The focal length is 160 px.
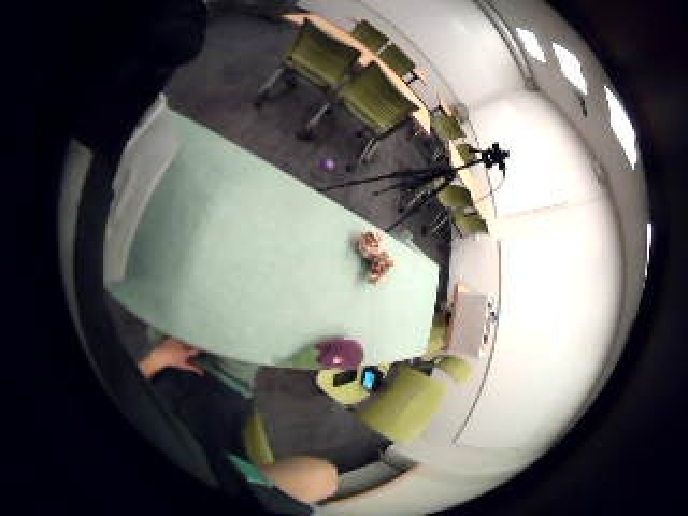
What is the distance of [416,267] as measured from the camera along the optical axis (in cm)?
58.5

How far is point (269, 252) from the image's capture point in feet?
1.121

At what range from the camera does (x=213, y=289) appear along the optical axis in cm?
27.1

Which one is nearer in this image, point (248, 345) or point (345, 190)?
point (248, 345)

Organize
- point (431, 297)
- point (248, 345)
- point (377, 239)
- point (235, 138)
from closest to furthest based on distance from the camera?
1. point (248, 345)
2. point (377, 239)
3. point (431, 297)
4. point (235, 138)

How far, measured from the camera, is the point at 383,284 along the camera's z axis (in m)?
0.498

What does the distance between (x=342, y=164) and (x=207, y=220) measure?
1270 mm

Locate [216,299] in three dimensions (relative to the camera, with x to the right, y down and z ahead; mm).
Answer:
(-282, 110, 271)

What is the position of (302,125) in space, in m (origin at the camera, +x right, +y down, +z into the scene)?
(-0.412, -1.068, 1.168)

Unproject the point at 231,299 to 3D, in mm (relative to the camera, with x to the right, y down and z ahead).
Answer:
(-252, 111, 288)

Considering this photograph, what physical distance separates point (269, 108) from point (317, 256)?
1.516 m

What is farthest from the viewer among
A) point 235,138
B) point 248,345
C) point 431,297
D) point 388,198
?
point 388,198

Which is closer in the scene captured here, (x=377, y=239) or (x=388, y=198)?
(x=377, y=239)

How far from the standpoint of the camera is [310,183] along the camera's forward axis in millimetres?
1164

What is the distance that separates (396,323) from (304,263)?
37.7 centimetres

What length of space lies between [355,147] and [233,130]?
1.095m

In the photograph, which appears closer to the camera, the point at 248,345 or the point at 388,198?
the point at 248,345

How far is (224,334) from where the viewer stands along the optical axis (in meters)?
0.270

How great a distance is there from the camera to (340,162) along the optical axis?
1.315m

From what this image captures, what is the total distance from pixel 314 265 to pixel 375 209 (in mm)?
1168

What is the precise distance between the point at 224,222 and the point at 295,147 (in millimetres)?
1131

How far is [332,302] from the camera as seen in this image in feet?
1.339

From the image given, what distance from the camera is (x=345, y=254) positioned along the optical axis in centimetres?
43.9
